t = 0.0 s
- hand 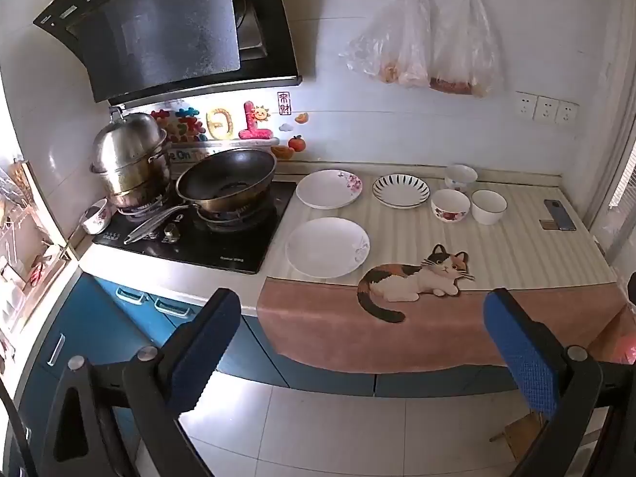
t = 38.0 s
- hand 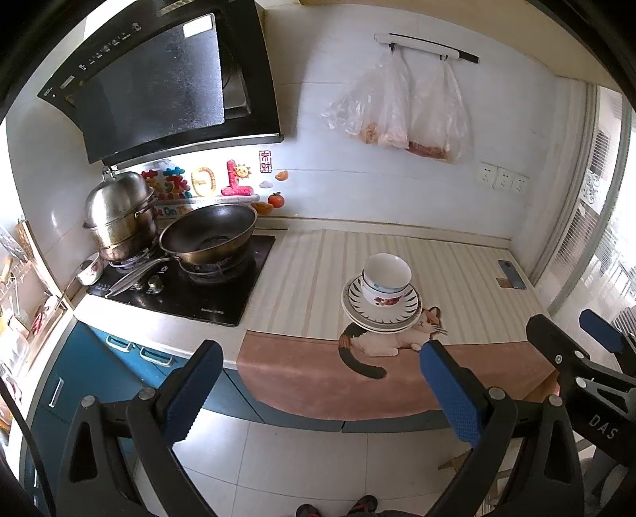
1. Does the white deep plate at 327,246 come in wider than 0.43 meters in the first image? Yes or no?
no
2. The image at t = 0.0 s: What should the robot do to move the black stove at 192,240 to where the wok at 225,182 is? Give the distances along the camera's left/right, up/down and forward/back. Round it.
0.05 meters to the right / 0.15 meters up / 0.10 meters forward
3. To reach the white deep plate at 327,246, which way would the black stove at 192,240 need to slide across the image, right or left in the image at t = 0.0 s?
right
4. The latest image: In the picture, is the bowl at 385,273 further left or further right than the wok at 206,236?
right
